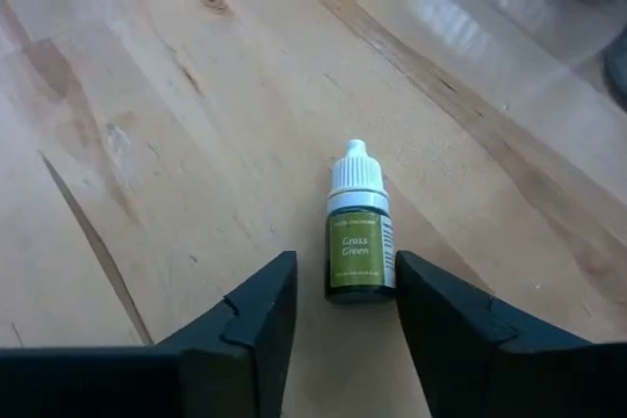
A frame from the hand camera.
length estimate for the small green vial	49 mm
the small green vial span across	17 mm
distance between the small green vial @ (360,261) and the white cap @ (358,172)	27 mm
